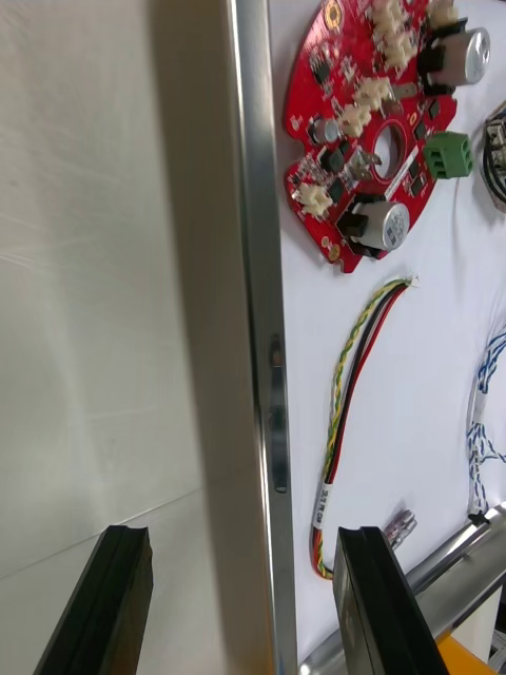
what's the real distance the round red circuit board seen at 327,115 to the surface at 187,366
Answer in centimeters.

approx 9.2 centimeters

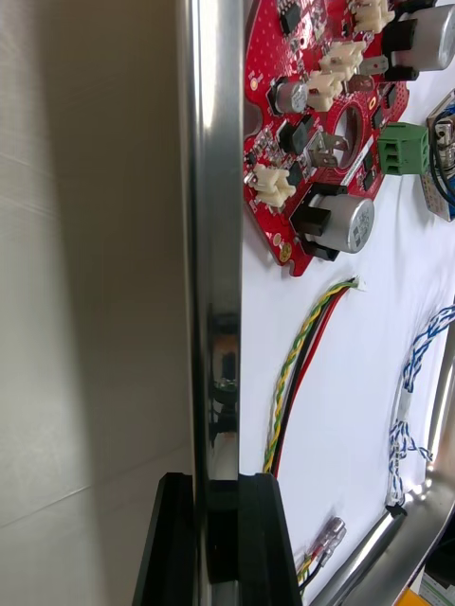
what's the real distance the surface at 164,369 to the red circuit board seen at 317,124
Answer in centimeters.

approx 11.0 centimeters

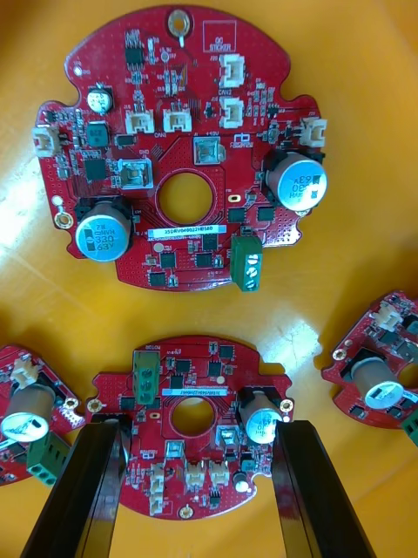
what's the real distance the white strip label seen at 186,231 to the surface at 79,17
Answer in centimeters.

approx 7.3 centimeters

